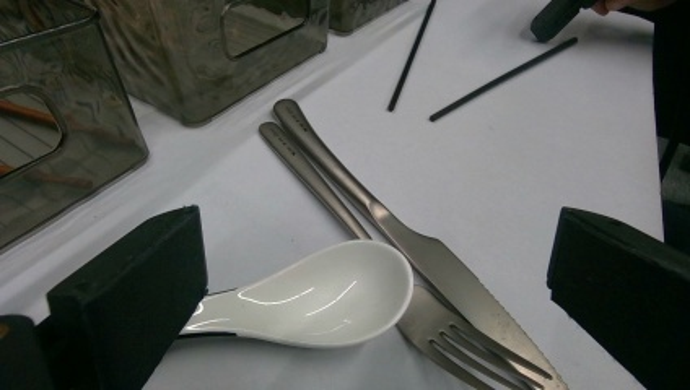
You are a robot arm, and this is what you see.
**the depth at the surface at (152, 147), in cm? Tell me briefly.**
Depth: 20.5cm.

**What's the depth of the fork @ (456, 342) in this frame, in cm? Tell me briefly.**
Estimated at 13.9cm.

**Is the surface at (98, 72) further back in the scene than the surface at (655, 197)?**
No

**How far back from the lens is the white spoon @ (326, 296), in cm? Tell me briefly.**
Approximately 14.2cm.

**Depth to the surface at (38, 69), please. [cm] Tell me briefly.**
Approximately 13.3cm.

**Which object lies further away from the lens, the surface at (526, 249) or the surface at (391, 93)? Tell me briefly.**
That would be the surface at (391, 93).

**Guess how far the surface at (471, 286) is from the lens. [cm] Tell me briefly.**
Approximately 15.7cm.

